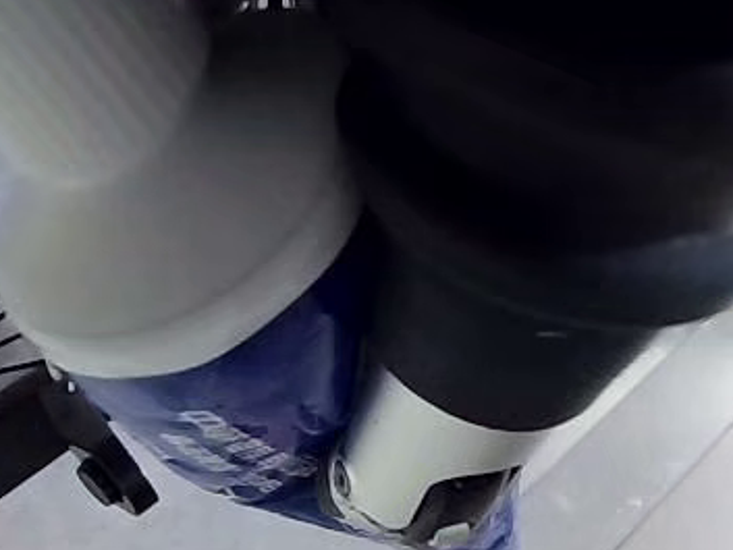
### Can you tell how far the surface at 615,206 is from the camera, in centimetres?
6.3 cm.

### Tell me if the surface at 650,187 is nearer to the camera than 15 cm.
Yep.

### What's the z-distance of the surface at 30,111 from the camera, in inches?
2.4 in.

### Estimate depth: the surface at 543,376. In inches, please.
3.0 in.

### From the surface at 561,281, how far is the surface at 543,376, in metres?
0.016 m.

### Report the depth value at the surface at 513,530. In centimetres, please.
12.7 cm.

